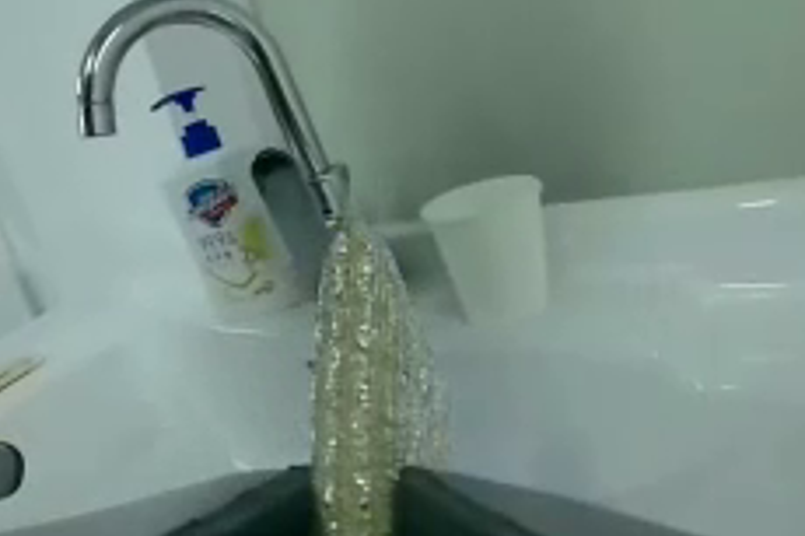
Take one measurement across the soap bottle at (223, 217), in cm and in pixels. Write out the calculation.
Real size ≈ 19.3 cm
Endpoints: (174, 96), (262, 310)
Size in the image = √((262 - 174)² + (310 - 96)²) = 231 px
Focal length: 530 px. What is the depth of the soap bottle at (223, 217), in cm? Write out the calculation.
Depth = focal length × real size / size in the image = 530 × 19.3 / 231 = 44.3 cm
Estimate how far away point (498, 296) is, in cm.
30.4
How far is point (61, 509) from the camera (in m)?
0.433
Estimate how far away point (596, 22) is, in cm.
42.7
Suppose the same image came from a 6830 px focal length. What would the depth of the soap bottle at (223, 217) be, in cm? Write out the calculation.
Depth = focal length × real size / size in the image = 6830 × 19.3 / 231 = 570.6 cm
